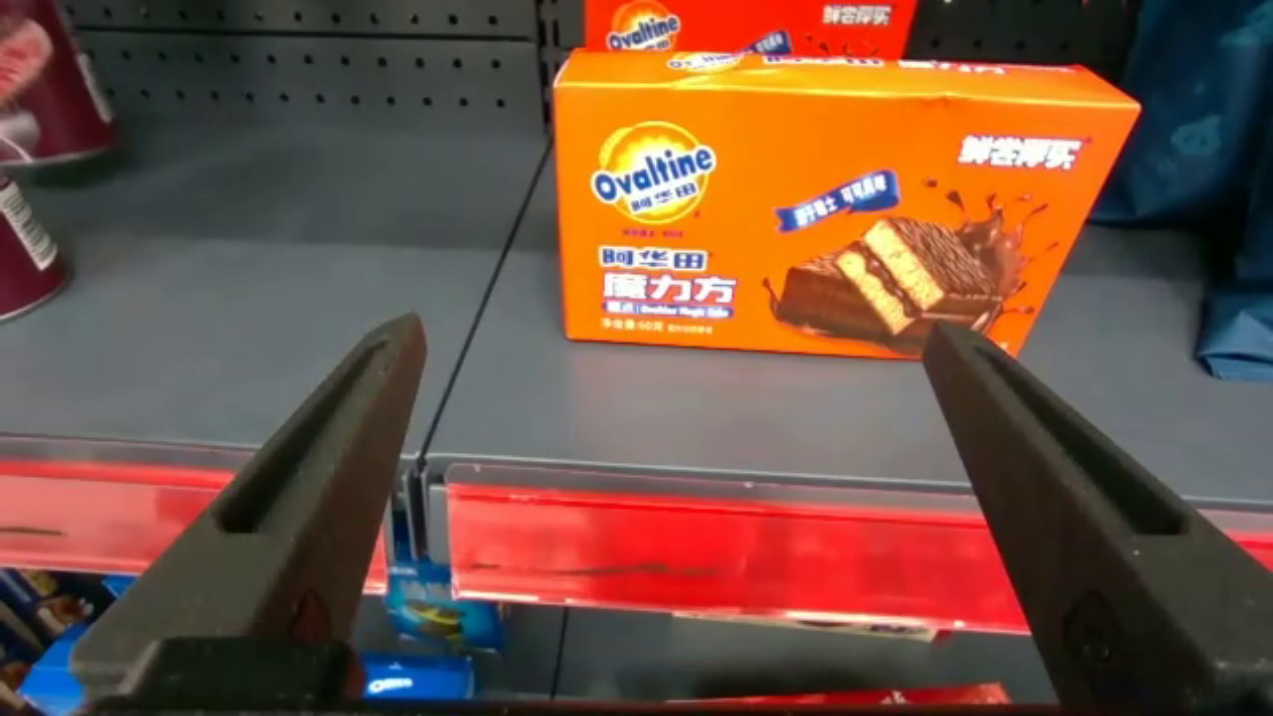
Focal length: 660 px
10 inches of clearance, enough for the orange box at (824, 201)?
yes
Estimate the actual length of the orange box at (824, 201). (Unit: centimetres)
Maybe 18.8 centimetres.
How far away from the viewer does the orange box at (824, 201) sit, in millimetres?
I'd say 237 millimetres.
